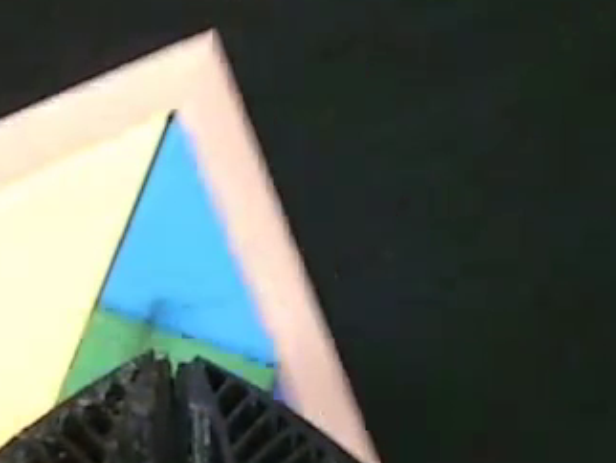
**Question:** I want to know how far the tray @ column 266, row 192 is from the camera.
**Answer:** About 5.9 inches from the camera.

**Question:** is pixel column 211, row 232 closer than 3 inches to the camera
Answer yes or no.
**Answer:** No.

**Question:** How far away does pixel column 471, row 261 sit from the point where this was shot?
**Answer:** 6.4 inches.

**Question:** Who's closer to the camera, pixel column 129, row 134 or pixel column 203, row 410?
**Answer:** It's pixel column 203, row 410.

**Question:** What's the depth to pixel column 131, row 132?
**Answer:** Its depth is about 5.6 inches.

